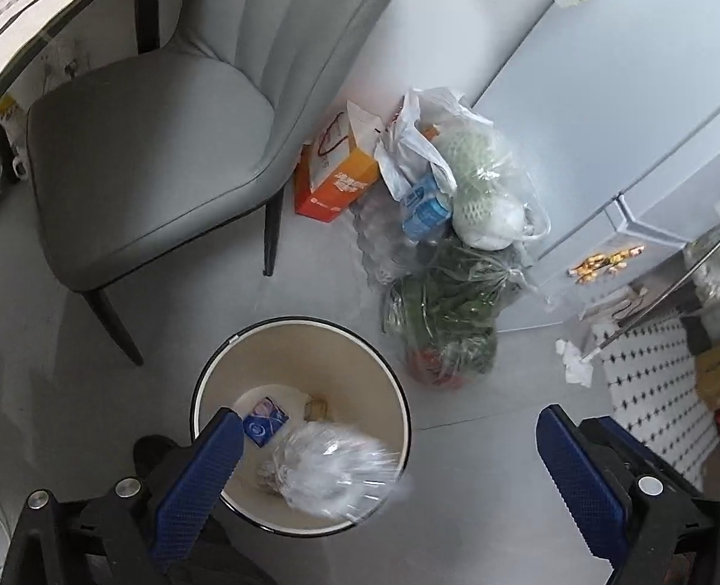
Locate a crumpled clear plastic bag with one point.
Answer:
(332, 478)

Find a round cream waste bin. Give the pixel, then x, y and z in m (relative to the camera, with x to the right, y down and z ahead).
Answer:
(302, 343), at (-0.074, 0.064, 0.462)

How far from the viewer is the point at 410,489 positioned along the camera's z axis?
0.779m

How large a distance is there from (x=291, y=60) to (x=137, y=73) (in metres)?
0.295

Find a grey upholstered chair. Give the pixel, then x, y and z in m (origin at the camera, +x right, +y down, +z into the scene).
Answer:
(148, 163), at (-0.282, -0.172, 0.412)

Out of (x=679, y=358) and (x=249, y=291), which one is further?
(x=679, y=358)

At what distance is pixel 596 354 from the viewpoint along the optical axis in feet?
3.555

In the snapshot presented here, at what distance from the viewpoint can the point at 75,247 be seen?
1.107 feet

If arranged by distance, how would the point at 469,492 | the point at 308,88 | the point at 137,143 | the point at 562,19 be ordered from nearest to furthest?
the point at 308,88
the point at 137,143
the point at 562,19
the point at 469,492

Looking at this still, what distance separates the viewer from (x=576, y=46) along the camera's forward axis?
0.551 m

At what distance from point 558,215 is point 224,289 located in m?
0.760

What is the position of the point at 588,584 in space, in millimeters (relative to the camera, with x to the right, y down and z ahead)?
(764, 1002, 784)

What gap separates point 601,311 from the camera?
3.821 ft

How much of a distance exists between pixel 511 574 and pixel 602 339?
0.914 meters

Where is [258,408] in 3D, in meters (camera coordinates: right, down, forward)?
(-0.166, 0.186, 0.564)

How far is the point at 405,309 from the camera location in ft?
2.764

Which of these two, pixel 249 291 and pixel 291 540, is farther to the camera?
pixel 249 291

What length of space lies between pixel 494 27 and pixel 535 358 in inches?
38.96

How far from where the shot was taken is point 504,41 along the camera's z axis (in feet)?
2.346

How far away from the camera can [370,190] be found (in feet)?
3.116
